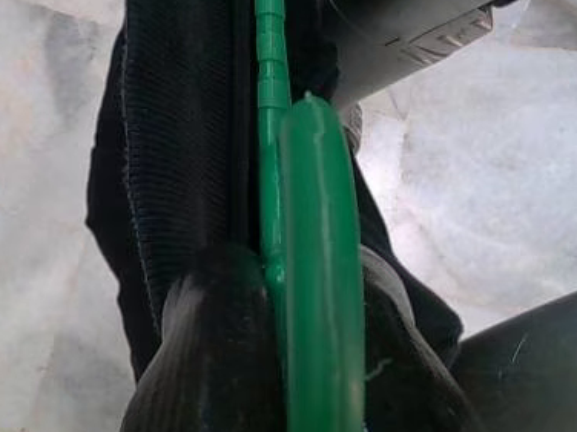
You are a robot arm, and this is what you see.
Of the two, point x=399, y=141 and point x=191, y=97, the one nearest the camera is point x=191, y=97.
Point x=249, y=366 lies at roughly 6.1 cm from the camera.
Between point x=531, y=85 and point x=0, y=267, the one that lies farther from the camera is point x=531, y=85.
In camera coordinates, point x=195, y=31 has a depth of 11.8 cm.
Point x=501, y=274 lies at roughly 87.4 cm from the camera.
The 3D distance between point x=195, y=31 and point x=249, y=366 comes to 7.7 cm.
